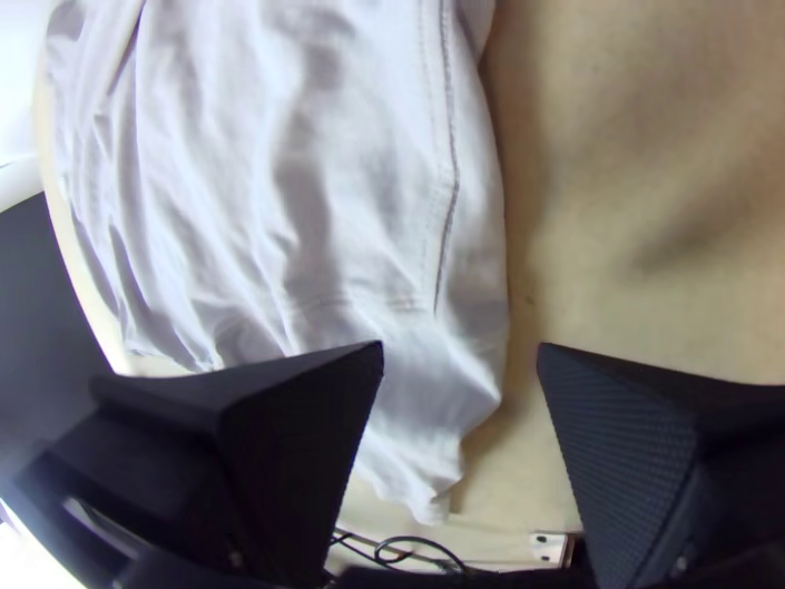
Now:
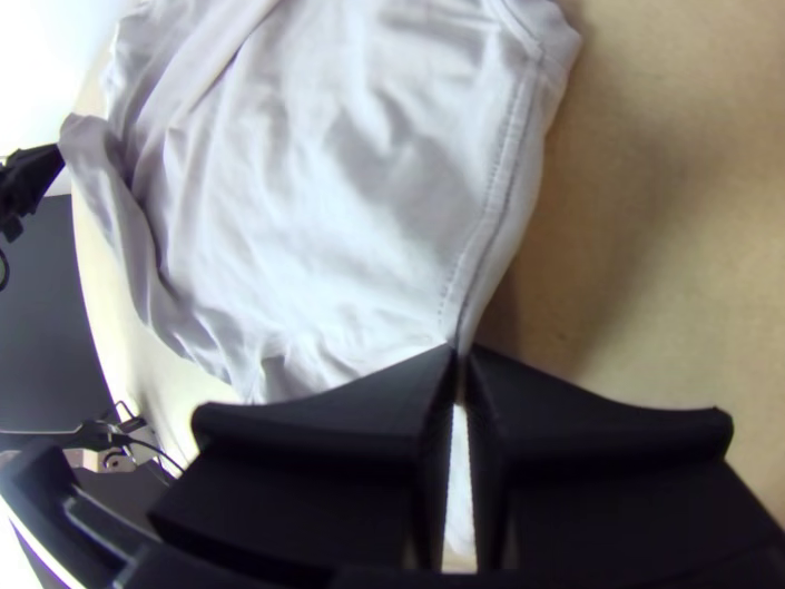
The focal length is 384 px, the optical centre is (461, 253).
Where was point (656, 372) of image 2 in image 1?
[649, 338]
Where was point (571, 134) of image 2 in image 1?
[517, 41]
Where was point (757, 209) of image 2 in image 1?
[778, 137]
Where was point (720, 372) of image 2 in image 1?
[728, 337]
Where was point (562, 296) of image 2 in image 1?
[526, 251]
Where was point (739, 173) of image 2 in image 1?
[754, 87]
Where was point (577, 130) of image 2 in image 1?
[525, 36]
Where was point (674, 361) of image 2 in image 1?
[671, 325]
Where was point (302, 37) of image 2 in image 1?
out of view
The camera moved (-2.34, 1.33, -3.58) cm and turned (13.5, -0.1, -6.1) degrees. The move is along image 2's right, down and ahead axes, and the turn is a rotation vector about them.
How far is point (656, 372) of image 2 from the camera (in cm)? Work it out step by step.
Same point in image 1: (649, 338)
Lens distortion: too large to triangulate
Estimated depth ≈ 15.1 cm
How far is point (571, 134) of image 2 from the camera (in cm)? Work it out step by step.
Same point in image 1: (517, 41)
Lens distortion: too large to triangulate
Estimated depth ≈ 15.0 cm
